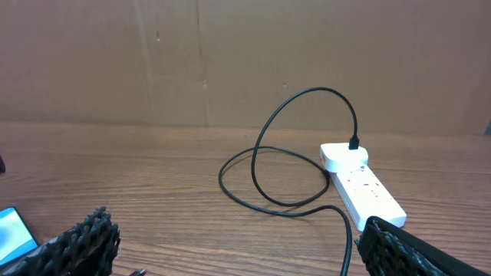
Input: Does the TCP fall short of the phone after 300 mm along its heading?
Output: no
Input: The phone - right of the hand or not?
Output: no
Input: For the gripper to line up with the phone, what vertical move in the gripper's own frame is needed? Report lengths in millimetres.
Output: A correction of 177 mm down.
